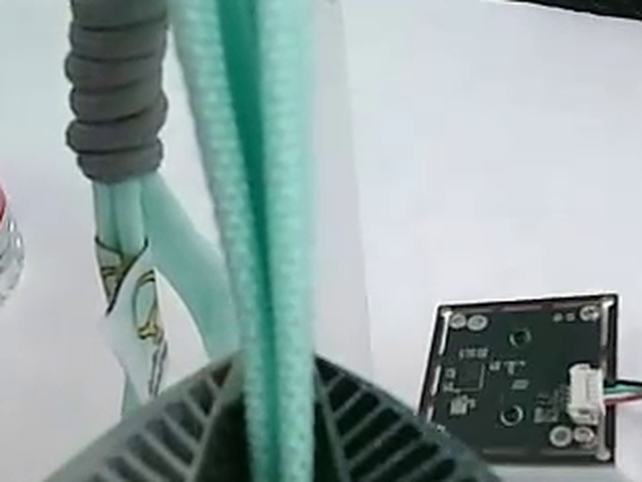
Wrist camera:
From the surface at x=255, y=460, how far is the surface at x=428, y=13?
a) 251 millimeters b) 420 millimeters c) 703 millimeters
b

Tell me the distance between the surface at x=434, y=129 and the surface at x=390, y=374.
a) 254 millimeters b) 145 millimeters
b

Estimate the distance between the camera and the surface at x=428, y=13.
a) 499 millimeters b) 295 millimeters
a

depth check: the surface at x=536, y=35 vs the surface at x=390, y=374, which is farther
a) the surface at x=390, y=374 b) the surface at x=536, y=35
b

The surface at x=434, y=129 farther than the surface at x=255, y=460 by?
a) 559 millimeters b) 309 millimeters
b

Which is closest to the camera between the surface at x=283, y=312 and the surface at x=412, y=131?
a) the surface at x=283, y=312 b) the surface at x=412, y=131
a

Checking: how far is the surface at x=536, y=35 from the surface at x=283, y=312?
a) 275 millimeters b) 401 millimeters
b

